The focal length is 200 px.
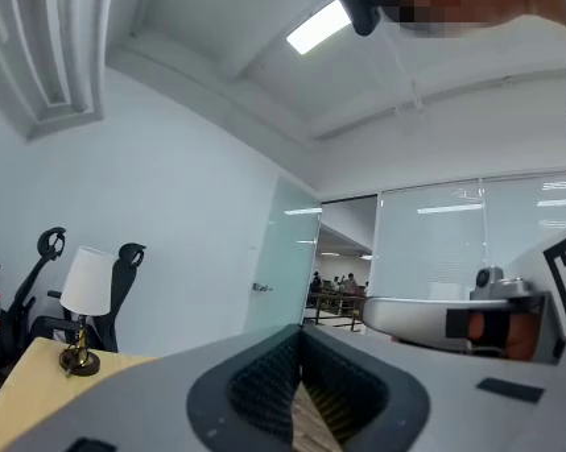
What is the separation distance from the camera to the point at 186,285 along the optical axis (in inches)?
65.44

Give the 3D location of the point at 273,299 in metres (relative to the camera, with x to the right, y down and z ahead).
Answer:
(-0.113, 0.869, 2.249)

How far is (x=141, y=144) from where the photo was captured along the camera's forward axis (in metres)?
1.464

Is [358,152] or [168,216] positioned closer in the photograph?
[168,216]

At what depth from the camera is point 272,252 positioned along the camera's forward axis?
229.4 centimetres

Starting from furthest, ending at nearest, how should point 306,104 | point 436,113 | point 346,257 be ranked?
1. point 346,257
2. point 306,104
3. point 436,113

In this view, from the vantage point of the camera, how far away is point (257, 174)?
7.325 ft

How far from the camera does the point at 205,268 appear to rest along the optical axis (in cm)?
178.4

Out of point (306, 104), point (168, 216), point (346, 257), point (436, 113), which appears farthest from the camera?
point (346, 257)

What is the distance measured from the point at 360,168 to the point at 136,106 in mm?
2617

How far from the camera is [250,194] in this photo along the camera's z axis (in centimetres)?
215.4

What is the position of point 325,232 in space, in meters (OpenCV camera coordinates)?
(0.750, 0.117, 3.477)

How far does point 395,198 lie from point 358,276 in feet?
7.495

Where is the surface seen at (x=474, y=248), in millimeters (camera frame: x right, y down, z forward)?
(1700, 195, 1333)

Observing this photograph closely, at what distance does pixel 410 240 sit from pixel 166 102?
2761 millimetres

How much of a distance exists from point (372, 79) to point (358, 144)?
0.914 metres

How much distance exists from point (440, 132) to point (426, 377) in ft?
9.004

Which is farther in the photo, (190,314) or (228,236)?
(228,236)

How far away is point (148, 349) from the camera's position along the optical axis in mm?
1370

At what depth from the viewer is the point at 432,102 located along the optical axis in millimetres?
1899

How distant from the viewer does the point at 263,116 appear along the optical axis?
7.922ft

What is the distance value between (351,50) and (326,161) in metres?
1.589

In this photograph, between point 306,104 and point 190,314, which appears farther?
point 306,104
